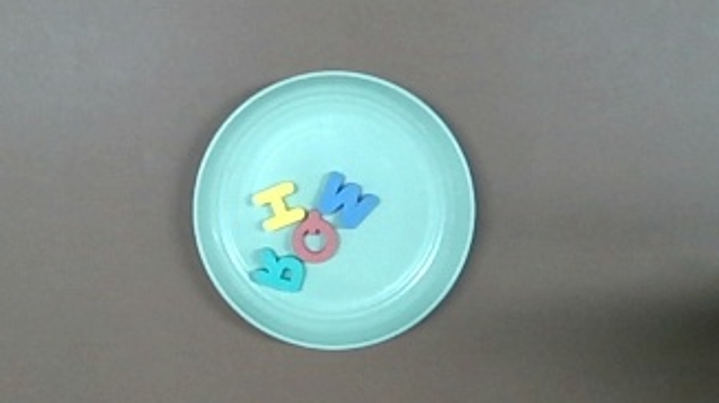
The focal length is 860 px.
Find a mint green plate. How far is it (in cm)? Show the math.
Location: (325, 124)
Endpoints: (195, 210), (473, 210)
Apparent size = 473 - 195 = 278 px
Real size ~ 19.8 cm
Distance = focal length * real size / apparent size = 860 * 19.8 / 278 = 61.3 cm
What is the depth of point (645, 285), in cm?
62.7
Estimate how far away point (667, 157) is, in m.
0.620
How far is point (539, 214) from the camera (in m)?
0.627
